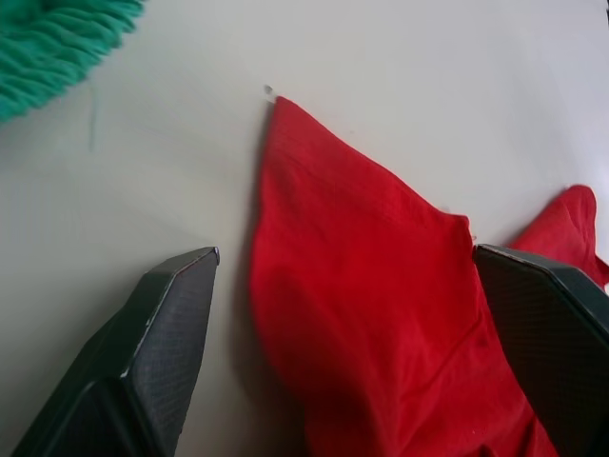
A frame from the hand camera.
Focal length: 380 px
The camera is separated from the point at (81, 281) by 0.084 meters.
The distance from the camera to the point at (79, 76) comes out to 0.076 meters.
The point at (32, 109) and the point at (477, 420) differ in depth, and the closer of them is the point at (32, 109).
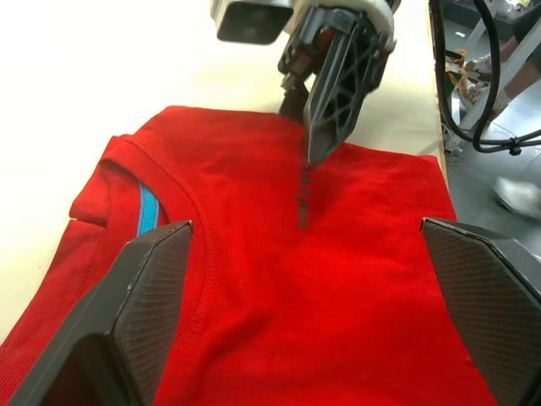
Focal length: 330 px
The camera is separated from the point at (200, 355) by 0.143 meters.
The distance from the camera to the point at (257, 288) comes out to 0.165 meters.
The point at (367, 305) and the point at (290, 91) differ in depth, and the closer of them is the point at (367, 305).
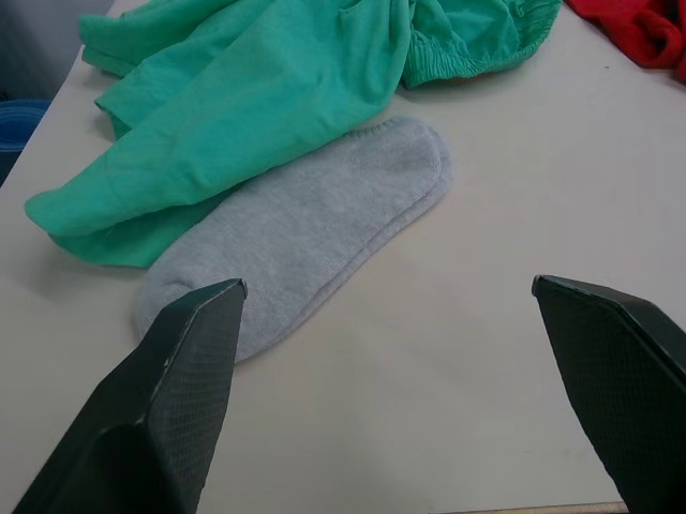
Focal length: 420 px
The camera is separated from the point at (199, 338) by 0.072 meters.
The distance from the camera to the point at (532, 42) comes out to 0.275 meters.
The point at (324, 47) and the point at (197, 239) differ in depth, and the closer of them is the point at (197, 239).
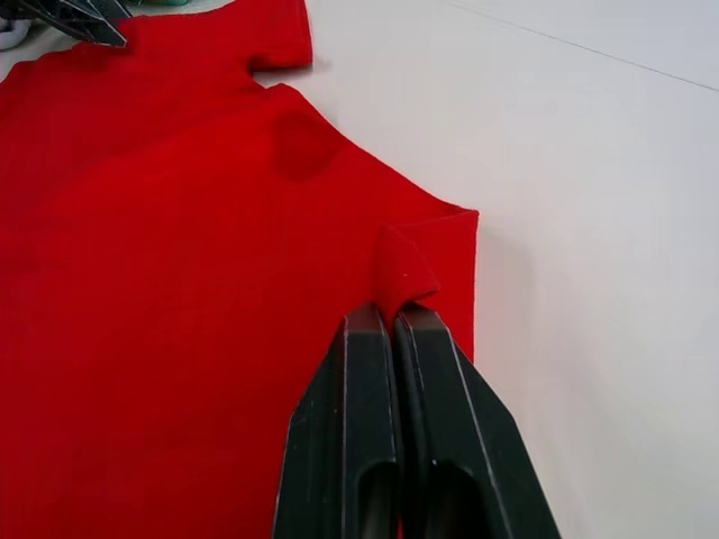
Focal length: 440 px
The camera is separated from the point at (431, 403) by 0.061 meters.
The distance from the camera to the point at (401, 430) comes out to 0.062 meters.
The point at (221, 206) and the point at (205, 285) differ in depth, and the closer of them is the point at (205, 285).
